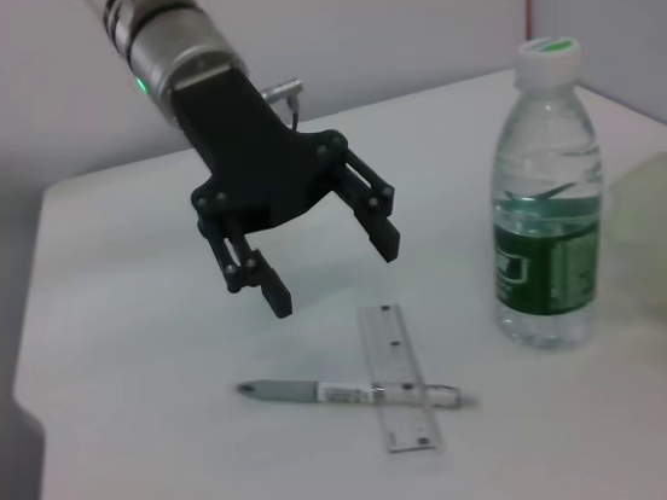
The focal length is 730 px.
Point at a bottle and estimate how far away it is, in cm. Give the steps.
Pixel: (549, 182)
Edges: (547, 39), (547, 347)
Size in pixels = 347 - 39 = 308 px
Physical size ≈ 17.8 cm
Depth = focal length * physical size / size in pixels = 730 * 17.8 / 308 = 42.2 cm
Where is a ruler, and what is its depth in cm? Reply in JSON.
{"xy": [409, 425], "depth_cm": 40.8}
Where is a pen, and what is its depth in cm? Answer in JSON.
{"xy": [299, 391], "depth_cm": 43.7}
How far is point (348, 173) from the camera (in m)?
0.410
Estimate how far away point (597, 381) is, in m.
0.416
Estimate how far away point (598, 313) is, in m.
0.469
